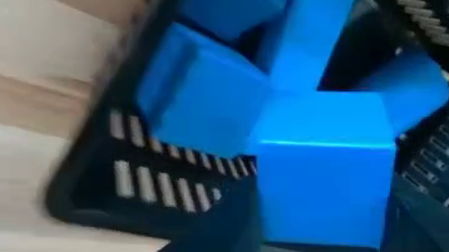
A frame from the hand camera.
Q: To reach the blue block at (326, 146), does the small blue cube at (408, 82) need to go left or right, judging by the image?
A: left
Q: Is the blue block at (326, 146) thinner than 7 cm across? Answer yes or no.
A: yes
Q: The small blue cube at (408, 82) is the goal; which way does the blue block at (326, 146) move relative to the camera: farther or closer?
A: farther
Q: To get the blue block at (326, 146) to the small blue cube at (408, 82), which way does it have to go in the frame: down or up?
A: up
